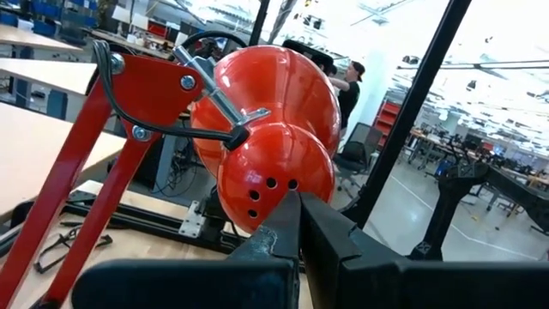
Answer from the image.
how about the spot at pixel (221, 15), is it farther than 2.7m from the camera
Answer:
yes
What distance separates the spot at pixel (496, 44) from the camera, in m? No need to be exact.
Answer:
I'd estimate 3.8m.
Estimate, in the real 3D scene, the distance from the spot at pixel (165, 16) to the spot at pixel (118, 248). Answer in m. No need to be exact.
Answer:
Roughly 5.3m.
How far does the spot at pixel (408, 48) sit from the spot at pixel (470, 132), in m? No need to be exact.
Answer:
I get 1.8m.
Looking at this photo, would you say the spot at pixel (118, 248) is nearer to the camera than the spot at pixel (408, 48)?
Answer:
yes
